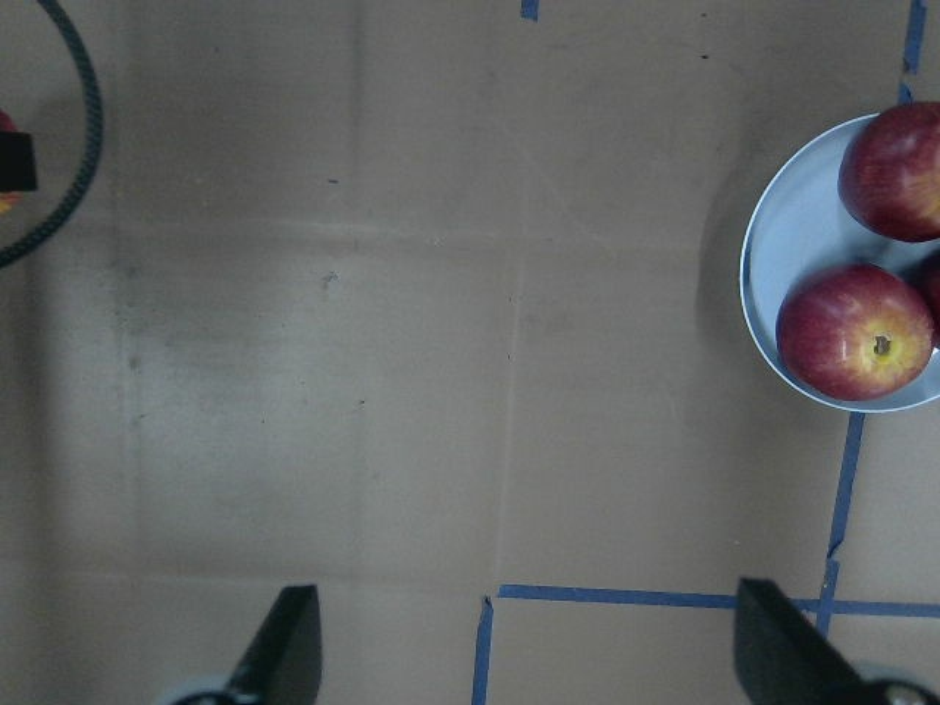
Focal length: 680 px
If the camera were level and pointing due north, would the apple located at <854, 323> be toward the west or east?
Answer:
East.
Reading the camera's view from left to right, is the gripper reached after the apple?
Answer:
No.
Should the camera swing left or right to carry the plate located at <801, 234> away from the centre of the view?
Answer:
Left.
